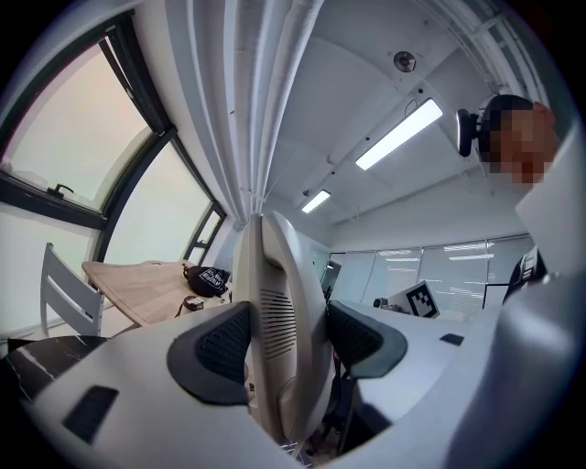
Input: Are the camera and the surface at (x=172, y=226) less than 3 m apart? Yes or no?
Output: yes
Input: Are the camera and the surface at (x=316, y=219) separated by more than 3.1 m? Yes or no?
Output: yes
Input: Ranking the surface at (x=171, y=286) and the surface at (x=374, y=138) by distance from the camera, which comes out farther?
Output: The farther one is the surface at (x=374, y=138).
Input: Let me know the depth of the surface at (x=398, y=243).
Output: Close to 2.4 m.
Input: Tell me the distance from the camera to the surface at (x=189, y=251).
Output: The depth is 2.1 m.
